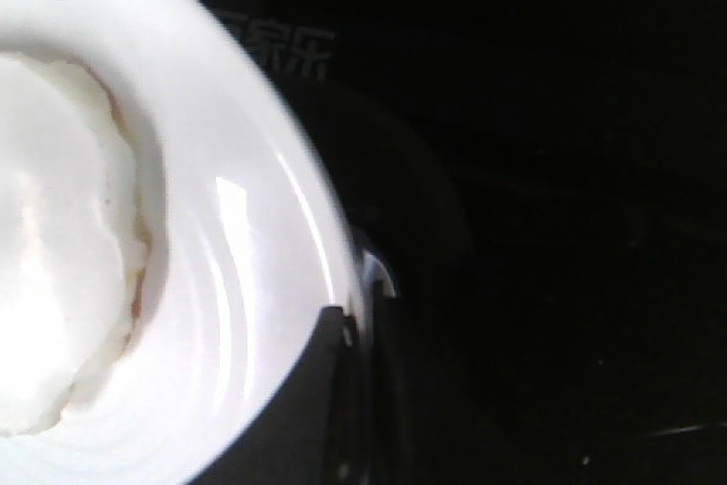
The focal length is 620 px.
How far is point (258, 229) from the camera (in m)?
0.126
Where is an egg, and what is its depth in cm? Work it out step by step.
Location: (30, 273)
Edges: (51, 63), (51, 426)
Apparent size = 426 - 63 = 363 px
Physical size: about 8.1 cm
Distance from the camera = focal length * physical size / apparent size = 620 * 8.1 / 363 = 13.8 cm
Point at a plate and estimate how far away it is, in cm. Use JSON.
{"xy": [232, 273], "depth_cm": 12.9}
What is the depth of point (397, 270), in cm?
17.6
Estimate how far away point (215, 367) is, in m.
0.133
